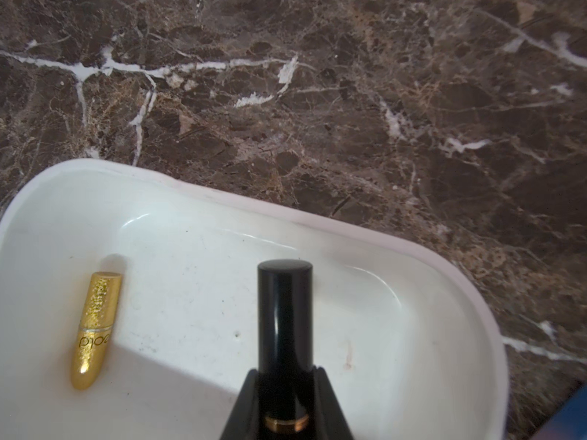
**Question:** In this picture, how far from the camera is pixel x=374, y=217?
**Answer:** 6.8 inches.

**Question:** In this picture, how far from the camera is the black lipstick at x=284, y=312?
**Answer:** 3.0 inches.

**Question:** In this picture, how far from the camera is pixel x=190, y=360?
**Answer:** 6.7 inches.

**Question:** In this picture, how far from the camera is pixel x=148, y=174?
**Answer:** 4.6 inches.

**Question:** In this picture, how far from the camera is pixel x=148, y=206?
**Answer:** 6.9 inches.

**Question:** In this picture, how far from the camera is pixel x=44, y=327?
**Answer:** 5.8 inches.

